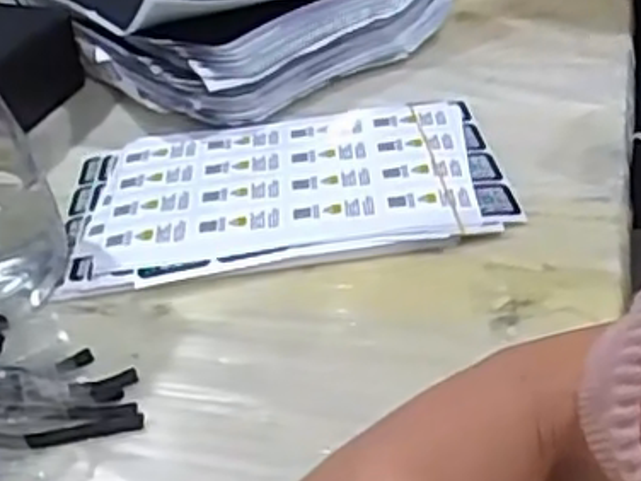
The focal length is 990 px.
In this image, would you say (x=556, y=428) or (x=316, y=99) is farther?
(x=316, y=99)

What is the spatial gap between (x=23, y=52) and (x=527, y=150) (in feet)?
1.205

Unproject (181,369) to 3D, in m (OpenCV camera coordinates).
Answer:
(-0.066, 0.061, 0.476)

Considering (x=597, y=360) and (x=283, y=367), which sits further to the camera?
(x=283, y=367)

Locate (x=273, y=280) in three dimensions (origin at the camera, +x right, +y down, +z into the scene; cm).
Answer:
(-2.5, 2.1, 51.8)

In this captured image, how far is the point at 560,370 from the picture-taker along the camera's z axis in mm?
340

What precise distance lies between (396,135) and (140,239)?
0.168 metres

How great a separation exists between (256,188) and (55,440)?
0.632ft

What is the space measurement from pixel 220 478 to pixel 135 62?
0.319m

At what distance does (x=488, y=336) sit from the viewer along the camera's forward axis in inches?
18.47

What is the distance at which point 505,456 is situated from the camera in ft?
1.048

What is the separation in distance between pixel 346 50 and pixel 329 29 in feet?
0.064

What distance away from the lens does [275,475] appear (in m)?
0.420

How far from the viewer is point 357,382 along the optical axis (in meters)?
0.454

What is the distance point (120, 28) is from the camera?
65.2 centimetres

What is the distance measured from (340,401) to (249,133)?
0.232 m

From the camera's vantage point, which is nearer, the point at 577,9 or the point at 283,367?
the point at 283,367

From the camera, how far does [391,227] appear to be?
0.528 metres

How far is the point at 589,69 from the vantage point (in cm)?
65.2

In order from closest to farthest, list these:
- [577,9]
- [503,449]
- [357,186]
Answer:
1. [503,449]
2. [357,186]
3. [577,9]

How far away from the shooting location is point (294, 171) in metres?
0.581

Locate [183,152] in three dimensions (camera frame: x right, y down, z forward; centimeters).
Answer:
(-8.6, -5.5, 61.7)

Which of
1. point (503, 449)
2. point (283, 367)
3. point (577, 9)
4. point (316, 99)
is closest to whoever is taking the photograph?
point (503, 449)
